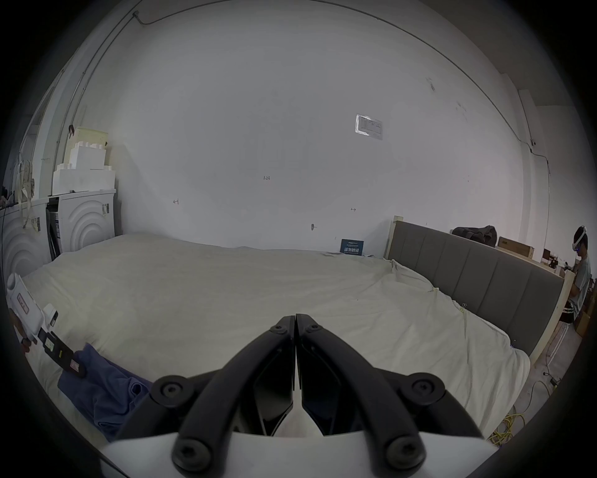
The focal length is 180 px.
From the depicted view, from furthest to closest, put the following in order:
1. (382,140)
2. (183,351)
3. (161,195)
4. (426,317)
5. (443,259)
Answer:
(382,140)
(161,195)
(443,259)
(426,317)
(183,351)

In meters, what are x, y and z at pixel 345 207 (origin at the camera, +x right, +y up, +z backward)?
(0.326, 0.219, -1.182)

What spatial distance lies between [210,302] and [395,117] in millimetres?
1657

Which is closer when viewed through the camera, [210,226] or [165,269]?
[165,269]

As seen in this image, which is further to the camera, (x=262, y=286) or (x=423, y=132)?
(x=423, y=132)

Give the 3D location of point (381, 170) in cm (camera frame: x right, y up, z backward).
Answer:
(60.8, 50.6, -114.5)

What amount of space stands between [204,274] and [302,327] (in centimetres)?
69.6

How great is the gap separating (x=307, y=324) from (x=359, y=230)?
122.6cm

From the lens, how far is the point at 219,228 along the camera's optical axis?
1.116 meters

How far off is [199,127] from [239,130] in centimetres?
30.3

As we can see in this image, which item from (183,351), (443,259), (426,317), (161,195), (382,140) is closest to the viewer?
(183,351)

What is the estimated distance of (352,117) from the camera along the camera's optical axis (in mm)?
1031

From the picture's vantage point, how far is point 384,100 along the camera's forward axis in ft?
3.304

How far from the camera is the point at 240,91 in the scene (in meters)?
0.903

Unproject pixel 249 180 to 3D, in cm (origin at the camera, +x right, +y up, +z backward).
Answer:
(-31.8, 37.8, -107.2)

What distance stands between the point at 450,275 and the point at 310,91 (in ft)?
4.579

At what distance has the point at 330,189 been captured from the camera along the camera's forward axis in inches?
44.98

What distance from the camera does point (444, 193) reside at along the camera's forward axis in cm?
124.1

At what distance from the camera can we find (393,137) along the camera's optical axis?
42.88 inches

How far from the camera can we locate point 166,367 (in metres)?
0.231

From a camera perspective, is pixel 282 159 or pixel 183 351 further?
pixel 282 159

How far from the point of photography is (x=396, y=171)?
115.7cm

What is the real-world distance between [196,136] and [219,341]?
4.044 ft
